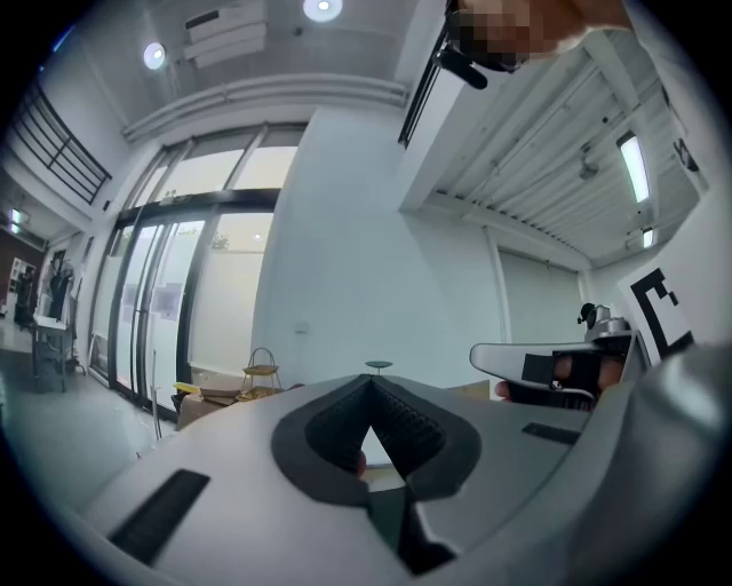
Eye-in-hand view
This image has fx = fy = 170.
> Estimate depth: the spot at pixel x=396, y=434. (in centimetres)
~8 cm
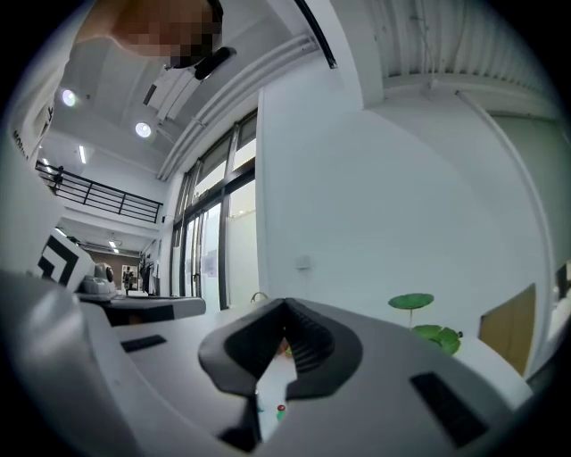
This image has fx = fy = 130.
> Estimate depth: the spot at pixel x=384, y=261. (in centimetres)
~63 cm
